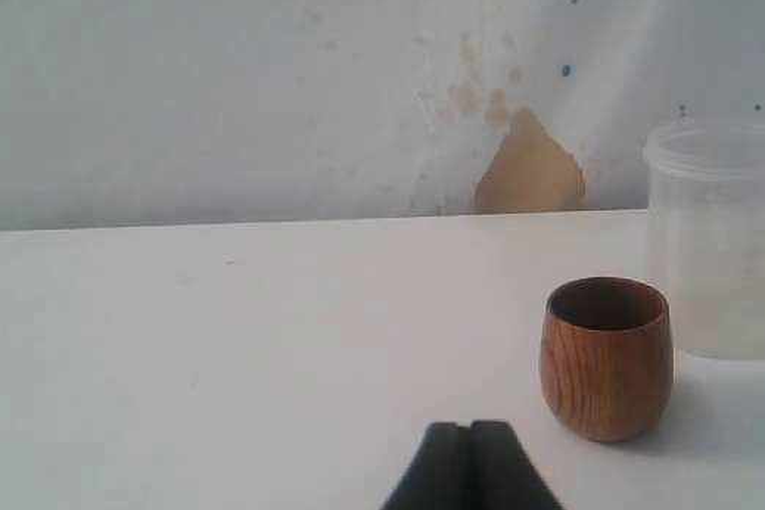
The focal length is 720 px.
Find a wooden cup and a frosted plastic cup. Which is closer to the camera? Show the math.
Wooden cup: pixel (608, 355), depth ~ 38.4 cm
Frosted plastic cup: pixel (725, 174), depth ~ 44.7 cm
Compare the depths: 38.4 < 44.7
Closer to the camera: wooden cup
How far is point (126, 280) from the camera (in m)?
0.663
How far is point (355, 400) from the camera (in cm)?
47.2
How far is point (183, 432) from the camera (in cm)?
45.2
